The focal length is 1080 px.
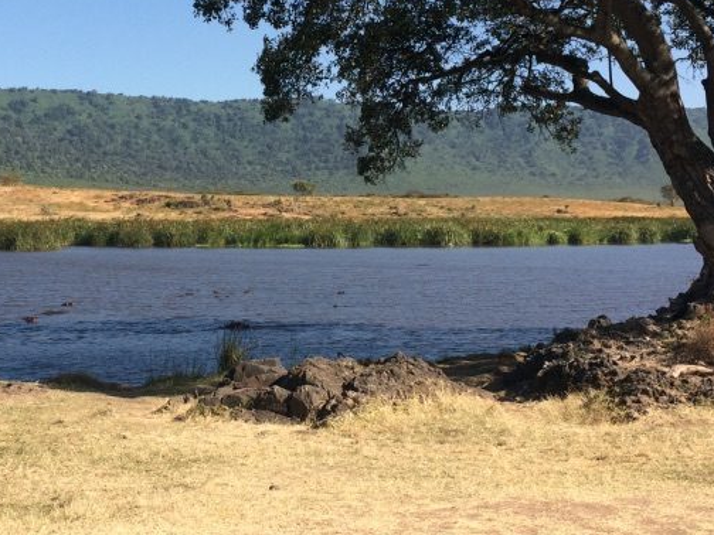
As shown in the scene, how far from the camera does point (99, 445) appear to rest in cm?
1138

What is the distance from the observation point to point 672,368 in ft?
49.0

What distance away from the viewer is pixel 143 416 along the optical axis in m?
13.2

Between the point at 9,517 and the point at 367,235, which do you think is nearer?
the point at 9,517

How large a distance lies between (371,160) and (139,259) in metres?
27.1

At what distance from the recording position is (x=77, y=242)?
55704mm

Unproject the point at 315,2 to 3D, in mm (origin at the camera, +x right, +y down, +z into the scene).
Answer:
(-690, -4408, 17740)

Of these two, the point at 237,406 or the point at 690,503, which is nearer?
the point at 690,503

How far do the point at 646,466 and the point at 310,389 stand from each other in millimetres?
4139

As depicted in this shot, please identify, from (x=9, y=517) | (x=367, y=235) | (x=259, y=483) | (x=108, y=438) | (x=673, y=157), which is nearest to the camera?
(x=9, y=517)

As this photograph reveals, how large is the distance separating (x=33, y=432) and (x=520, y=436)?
5.38 m

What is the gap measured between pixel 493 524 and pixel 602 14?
10.5 meters

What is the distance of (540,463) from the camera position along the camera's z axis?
10.9 meters

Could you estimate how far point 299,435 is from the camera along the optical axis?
12.2 m

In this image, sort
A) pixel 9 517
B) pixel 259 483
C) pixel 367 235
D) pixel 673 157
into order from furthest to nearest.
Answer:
1. pixel 367 235
2. pixel 673 157
3. pixel 259 483
4. pixel 9 517

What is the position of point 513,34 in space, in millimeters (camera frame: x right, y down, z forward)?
(2839, -4262, 19910)

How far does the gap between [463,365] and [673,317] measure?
11.3 ft

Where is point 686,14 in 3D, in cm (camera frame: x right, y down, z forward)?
(559, -434, 1891)

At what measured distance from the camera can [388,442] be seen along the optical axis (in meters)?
11.8

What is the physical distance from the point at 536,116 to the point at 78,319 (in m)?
11.9

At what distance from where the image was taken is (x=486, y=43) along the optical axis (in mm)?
20027

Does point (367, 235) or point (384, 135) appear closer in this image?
point (384, 135)

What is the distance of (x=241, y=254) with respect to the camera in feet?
168
